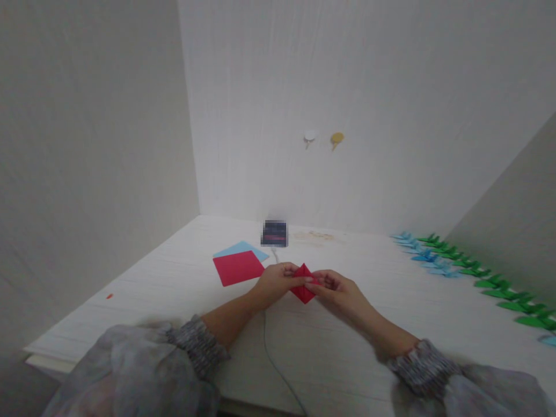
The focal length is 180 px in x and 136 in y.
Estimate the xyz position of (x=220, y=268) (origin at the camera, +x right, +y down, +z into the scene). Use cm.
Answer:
(-13.3, 18.2, 40.6)

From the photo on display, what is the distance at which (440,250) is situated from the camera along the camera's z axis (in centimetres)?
61.7

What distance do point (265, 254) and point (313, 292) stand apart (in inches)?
7.01

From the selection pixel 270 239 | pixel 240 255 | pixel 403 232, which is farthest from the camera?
pixel 403 232

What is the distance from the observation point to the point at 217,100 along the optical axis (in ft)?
1.487

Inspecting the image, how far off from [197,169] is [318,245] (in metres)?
0.492

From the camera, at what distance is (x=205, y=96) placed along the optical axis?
450mm

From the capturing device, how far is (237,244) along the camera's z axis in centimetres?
50.1

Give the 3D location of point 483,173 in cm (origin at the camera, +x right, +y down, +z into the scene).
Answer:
(56.1, -12.9, 55.8)

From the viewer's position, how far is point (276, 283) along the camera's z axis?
29.6 centimetres

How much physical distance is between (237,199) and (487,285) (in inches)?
28.05

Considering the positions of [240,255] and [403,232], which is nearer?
[240,255]

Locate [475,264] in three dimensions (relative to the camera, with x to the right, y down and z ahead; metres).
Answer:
(0.506, 0.191, 0.525)

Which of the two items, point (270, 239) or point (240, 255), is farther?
point (270, 239)

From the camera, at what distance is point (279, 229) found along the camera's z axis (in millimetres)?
621

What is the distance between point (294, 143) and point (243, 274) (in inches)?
18.16

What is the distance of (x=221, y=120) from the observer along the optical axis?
481mm

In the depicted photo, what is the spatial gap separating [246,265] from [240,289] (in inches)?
2.93

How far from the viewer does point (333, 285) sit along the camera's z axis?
34.9 centimetres

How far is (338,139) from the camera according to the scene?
0.497 m

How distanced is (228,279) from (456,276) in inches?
21.85

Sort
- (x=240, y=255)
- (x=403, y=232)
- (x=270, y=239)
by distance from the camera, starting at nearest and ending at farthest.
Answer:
1. (x=240, y=255)
2. (x=270, y=239)
3. (x=403, y=232)
